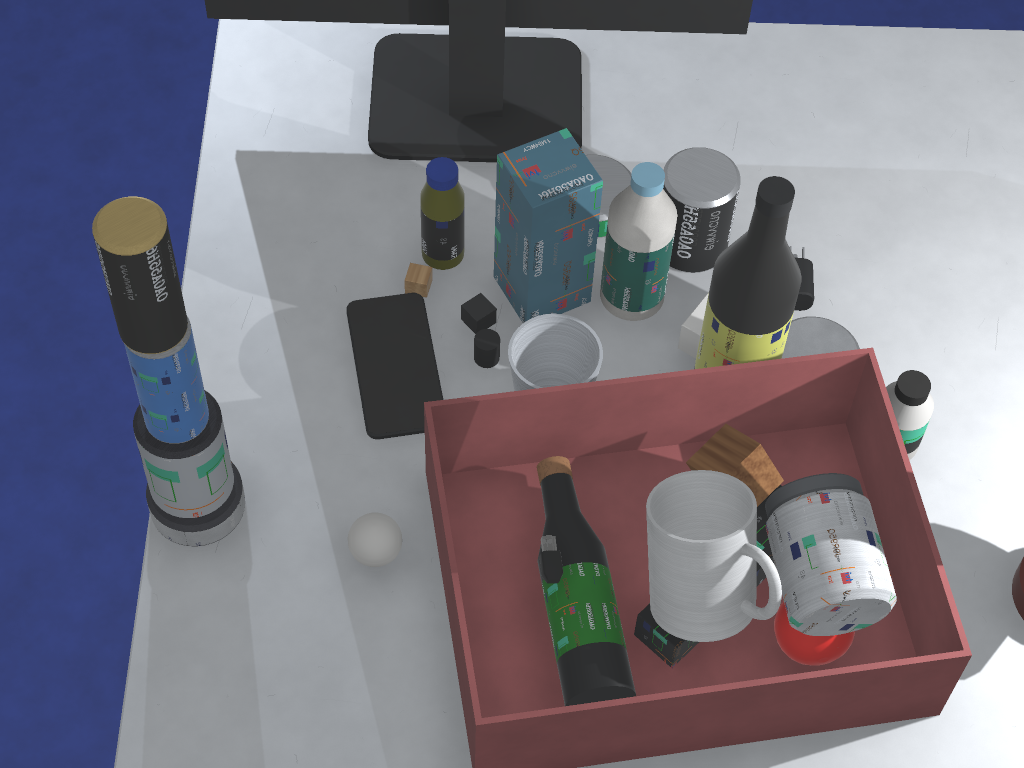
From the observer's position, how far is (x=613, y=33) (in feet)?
6.602

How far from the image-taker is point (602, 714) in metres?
1.468

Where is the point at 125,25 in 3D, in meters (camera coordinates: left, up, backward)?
(0.646, 0.599, -3.121)

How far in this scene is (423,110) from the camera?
1932 millimetres

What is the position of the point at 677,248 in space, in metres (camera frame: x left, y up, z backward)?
(-0.160, 0.131, -1.808)

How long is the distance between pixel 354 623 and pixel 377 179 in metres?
0.496

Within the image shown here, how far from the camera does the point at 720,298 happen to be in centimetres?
160.2

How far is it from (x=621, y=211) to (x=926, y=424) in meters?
0.336

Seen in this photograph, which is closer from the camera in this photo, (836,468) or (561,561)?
(561,561)

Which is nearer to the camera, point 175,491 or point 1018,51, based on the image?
point 175,491

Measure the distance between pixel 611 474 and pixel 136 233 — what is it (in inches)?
21.80

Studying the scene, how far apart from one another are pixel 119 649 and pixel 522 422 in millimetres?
1055

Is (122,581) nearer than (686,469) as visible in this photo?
No

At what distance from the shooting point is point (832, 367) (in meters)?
1.656

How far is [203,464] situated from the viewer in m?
1.567

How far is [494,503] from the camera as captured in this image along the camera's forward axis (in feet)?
5.536

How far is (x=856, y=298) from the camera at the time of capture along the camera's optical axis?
5.994 ft

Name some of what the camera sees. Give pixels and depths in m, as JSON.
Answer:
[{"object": "bottle", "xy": [753, 287], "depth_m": 1.575}, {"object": "cap", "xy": [486, 348], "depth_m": 1.747}]
